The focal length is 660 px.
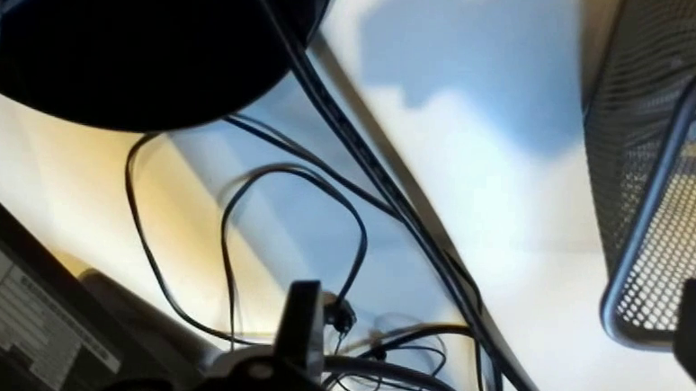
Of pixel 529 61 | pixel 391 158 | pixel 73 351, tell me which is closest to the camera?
pixel 73 351

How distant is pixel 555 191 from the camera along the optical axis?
0.961ft

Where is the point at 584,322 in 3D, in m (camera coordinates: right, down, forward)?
(0.125, 0.067, 0.342)

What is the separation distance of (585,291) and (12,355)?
260 mm

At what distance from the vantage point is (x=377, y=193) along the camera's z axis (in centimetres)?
30.1

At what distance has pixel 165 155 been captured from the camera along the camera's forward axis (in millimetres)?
302

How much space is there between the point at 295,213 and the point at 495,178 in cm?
9.5

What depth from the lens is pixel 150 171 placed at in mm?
308

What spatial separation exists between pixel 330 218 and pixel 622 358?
0.183 m

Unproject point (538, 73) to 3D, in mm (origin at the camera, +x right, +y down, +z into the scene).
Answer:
(75, -48, 260)

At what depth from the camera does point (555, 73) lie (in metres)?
0.259

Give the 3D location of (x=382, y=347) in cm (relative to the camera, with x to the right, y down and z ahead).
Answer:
(1.9, 8.3, 35.6)

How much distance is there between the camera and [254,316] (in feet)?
1.184

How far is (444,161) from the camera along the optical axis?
29.0 cm

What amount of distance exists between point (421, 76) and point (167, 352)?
213 mm

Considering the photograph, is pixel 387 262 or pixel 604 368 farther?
pixel 604 368

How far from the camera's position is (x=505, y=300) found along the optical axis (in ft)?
1.103

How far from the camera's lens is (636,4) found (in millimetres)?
215

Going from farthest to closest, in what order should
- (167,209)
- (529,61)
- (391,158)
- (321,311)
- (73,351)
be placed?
(167,209), (391,158), (529,61), (73,351), (321,311)

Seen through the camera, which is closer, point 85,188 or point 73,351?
point 73,351

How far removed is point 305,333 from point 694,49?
11.6 centimetres

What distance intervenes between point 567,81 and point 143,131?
174 millimetres
